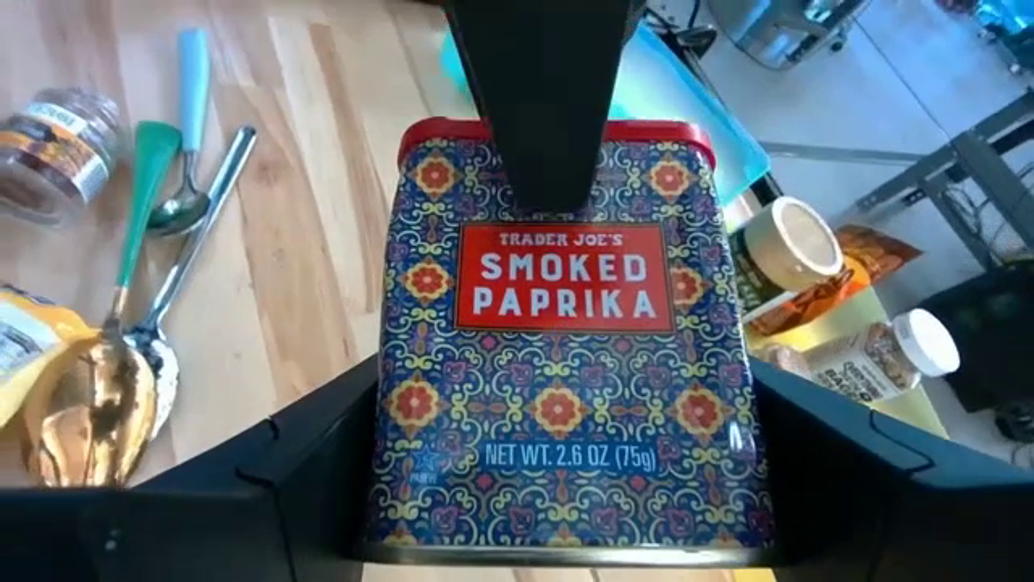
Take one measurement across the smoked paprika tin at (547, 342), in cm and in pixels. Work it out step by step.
Physical span: about 5.7 cm
Endpoints: (382, 340), (742, 345)
Span in pixels = sqrt((742 - 382)^2 + (345 - 340)^2) = 360 px
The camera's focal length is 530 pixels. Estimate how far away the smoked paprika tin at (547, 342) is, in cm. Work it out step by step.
Depth = focal length * physical span / span in pixels = 530 * 5.7 / 360 = 8.4 cm
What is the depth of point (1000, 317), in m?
2.11
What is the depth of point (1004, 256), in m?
2.43
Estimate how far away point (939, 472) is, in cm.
6.2
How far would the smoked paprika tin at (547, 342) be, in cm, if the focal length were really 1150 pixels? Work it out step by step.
Depth = focal length * physical span / span in pixels = 1150 * 5.7 / 360 = 18.2 cm
